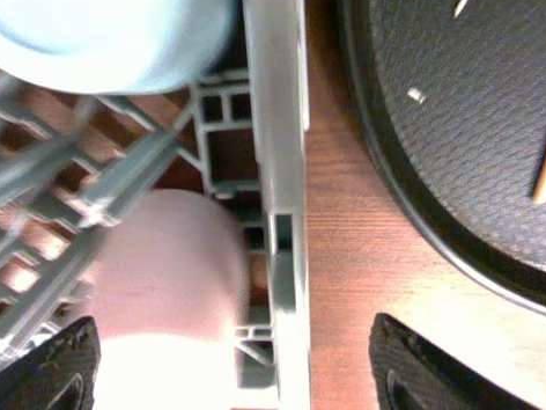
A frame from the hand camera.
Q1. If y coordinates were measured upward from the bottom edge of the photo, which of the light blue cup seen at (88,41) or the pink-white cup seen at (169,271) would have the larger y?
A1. the light blue cup

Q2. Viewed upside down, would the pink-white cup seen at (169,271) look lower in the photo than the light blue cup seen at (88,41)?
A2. no

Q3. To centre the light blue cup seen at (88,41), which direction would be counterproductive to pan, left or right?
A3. right

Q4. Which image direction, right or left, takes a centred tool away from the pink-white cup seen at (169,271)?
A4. right

